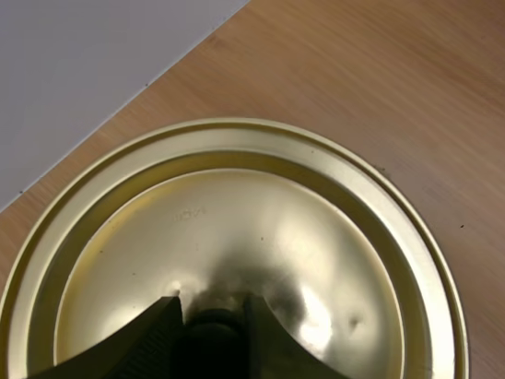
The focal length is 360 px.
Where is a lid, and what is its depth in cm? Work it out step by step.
Position in the image: (215, 211)
Endpoints: (27, 240), (457, 295)
Span in the image = sqrt((457 - 27)^2 + (295 - 240)^2) = 434 px
Actual span ≈ 16.3 cm
Depth = focal length * actual span / span in the image = 360 * 16.3 / 434 = 13.5 cm
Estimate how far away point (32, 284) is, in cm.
13.7
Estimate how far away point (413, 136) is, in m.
0.286
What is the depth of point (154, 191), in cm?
14.7
